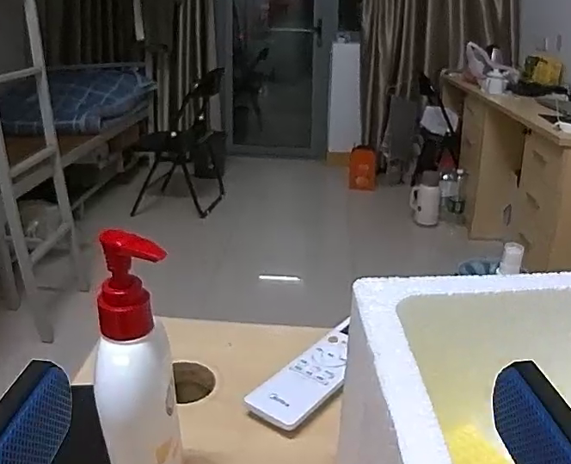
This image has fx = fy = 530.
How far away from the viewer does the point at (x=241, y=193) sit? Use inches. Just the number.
123.6
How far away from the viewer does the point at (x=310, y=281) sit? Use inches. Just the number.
85.8
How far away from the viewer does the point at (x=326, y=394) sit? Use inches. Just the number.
16.1
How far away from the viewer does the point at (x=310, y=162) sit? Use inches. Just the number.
148.6
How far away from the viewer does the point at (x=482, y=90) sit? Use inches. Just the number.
96.2
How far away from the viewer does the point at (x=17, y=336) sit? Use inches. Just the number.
66.1
